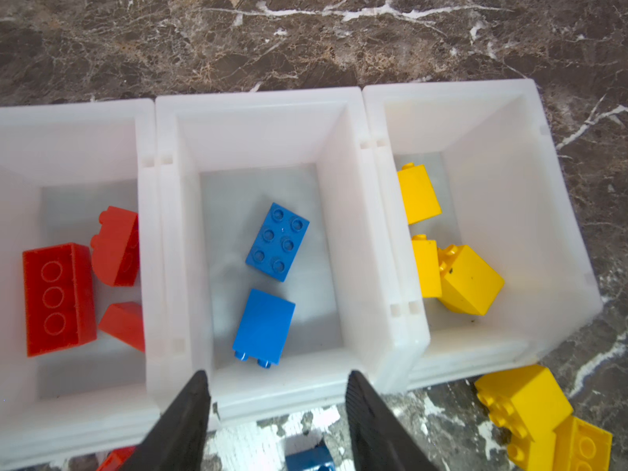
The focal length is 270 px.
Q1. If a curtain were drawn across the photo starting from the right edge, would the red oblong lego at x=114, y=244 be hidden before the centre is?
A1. no

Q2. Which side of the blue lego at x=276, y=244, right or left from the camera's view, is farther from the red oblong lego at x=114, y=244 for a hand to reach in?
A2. right

